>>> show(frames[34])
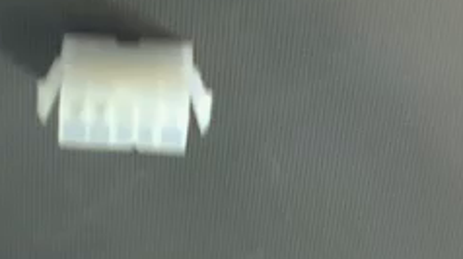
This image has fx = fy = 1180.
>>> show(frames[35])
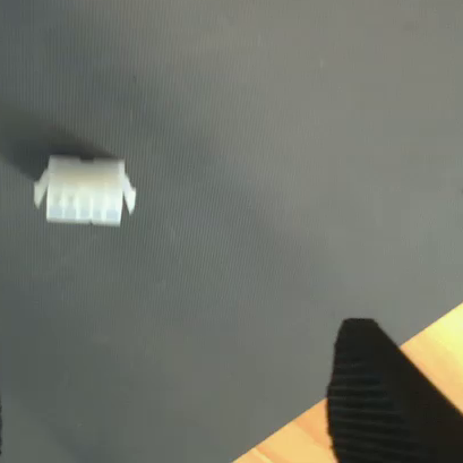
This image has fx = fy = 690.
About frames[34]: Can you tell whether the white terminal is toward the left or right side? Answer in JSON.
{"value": "left"}
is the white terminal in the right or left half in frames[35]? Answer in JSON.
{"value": "left"}
